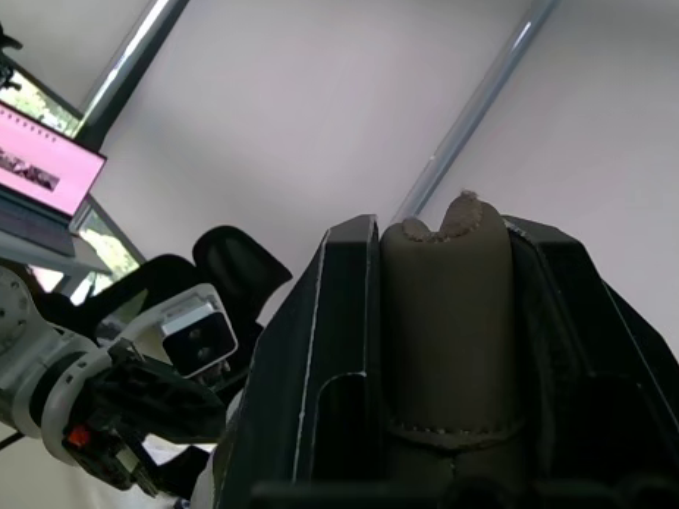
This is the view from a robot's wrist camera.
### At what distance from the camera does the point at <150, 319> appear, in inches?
roughly 15.1 inches

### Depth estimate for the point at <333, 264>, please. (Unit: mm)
roughly 80 millimetres

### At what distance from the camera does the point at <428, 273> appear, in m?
roughly 0.081 metres

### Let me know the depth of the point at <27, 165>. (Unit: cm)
roughly 149.1 centimetres

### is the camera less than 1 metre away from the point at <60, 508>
yes

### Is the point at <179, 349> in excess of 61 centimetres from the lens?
no

